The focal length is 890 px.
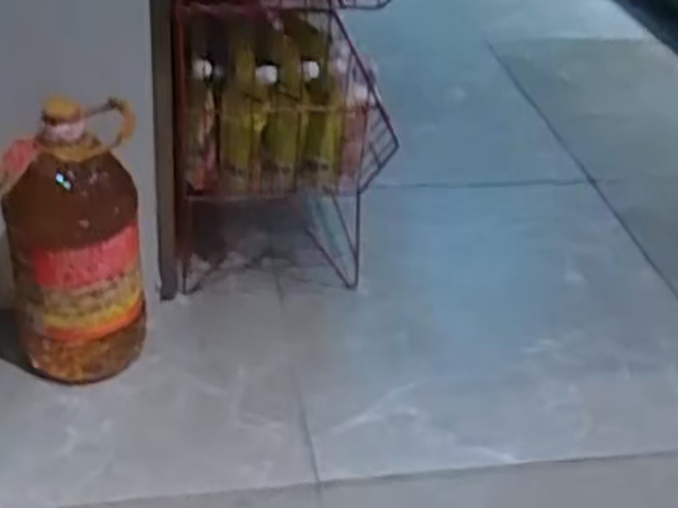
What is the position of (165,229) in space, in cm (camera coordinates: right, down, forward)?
(-24.0, -3.5, 122.1)

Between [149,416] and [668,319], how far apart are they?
0.76 m

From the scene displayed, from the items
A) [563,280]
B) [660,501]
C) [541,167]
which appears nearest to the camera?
[660,501]

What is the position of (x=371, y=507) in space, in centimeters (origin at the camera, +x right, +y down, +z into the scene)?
(3.6, 28.1, 98.5)

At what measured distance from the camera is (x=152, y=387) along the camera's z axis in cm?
107.6

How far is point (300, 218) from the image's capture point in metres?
1.24

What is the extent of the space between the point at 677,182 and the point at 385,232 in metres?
0.56

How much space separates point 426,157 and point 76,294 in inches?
27.96

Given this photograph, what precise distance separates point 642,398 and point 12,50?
934mm

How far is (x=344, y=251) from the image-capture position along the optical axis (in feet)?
4.21

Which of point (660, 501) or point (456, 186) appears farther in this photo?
point (456, 186)

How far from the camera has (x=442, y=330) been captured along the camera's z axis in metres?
1.23

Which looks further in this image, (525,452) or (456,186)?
(456,186)

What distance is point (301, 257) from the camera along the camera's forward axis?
50.75 inches

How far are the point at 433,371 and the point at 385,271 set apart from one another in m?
0.18

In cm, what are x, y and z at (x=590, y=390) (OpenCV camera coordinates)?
(32.9, 17.9, 117.0)

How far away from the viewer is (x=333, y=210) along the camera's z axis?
4.068 ft

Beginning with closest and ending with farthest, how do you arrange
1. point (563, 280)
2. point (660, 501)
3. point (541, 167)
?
point (660, 501) → point (563, 280) → point (541, 167)

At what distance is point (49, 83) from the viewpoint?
1168 mm

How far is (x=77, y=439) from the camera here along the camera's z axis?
103.0cm

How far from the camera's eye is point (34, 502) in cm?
94.7

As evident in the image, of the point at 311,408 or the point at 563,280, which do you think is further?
the point at 563,280

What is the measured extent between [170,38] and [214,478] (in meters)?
0.52
